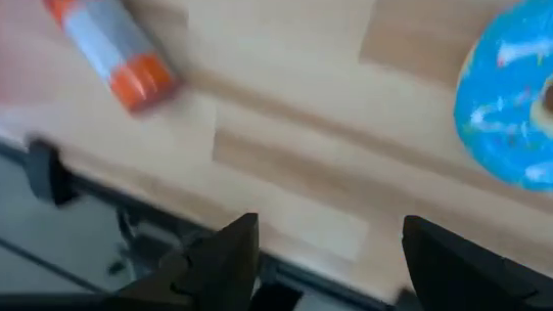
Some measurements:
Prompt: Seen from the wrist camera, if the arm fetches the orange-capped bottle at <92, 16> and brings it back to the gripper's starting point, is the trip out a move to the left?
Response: Yes

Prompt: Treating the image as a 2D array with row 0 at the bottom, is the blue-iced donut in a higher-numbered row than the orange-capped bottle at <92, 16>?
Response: No

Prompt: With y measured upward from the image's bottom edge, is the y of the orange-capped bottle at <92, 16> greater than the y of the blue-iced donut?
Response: Yes

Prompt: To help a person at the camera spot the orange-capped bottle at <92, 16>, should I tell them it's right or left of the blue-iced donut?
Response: Left

